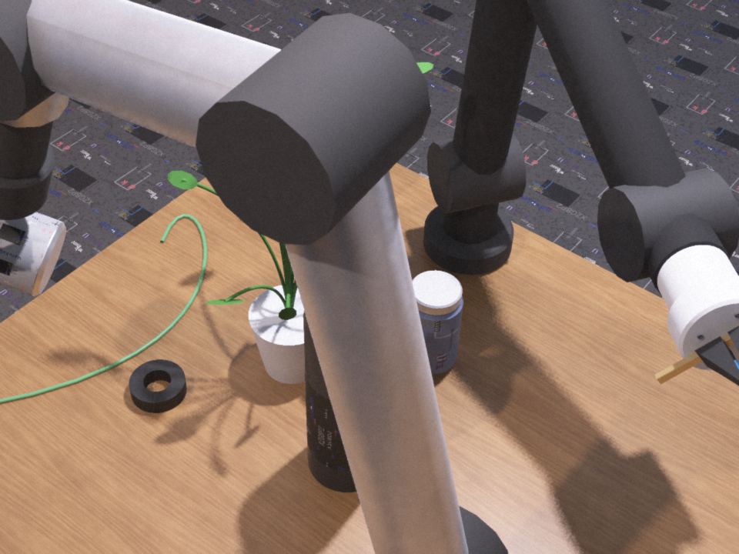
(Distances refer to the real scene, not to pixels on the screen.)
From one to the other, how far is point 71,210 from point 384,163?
1886mm

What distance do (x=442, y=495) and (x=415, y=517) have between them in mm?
27

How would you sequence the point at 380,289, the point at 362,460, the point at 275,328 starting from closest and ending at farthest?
the point at 380,289
the point at 362,460
the point at 275,328

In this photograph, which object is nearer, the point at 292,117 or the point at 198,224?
the point at 292,117

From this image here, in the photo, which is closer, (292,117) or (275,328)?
(292,117)

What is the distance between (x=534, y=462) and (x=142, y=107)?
0.675 m

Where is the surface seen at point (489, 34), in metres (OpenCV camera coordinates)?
(0.127, -0.257, 1.160)

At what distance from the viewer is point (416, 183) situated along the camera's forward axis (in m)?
1.543

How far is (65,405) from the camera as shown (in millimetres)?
1255

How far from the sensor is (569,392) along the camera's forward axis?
50.55 inches

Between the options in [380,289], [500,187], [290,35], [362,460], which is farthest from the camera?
[290,35]

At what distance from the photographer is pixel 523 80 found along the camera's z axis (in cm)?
122.7

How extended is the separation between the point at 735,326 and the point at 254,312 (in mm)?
556

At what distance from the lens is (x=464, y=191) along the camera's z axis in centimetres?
132.2

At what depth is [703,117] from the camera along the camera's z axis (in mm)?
2722

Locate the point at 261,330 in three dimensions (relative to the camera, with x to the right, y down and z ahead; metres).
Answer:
(-0.121, 0.060, 1.228)

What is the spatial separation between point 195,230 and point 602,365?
1.836 feet

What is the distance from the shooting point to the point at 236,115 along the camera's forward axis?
629 millimetres

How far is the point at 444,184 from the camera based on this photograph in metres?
1.339

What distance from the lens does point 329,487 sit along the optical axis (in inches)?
46.47

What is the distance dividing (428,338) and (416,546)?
40.1cm

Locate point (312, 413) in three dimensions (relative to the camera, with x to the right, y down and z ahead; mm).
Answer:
(-57, 138, 1111)
